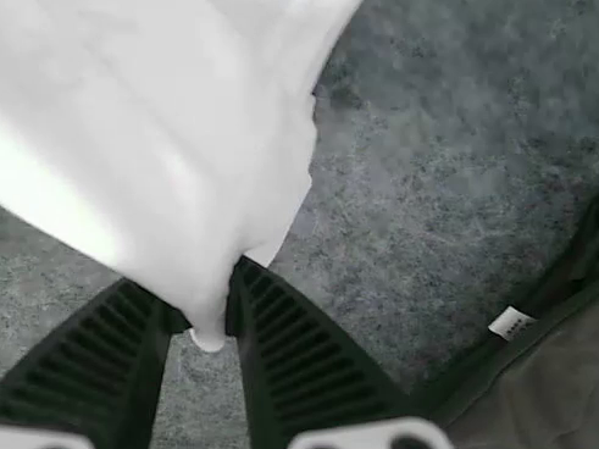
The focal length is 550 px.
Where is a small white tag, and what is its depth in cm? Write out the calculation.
Position in the image: (509, 325)
Edge pixels: (499, 335), (522, 312)
Span in pixels = sqrt((522 - 499)^2 + (335 - 312)^2) = 33 px
Actual span: about 1.3 cm
Distance = focal length * actual span / span in pixels = 550 * 1.3 / 33 = 21.7 cm
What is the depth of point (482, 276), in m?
0.226
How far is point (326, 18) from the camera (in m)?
0.172
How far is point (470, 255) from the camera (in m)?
0.223
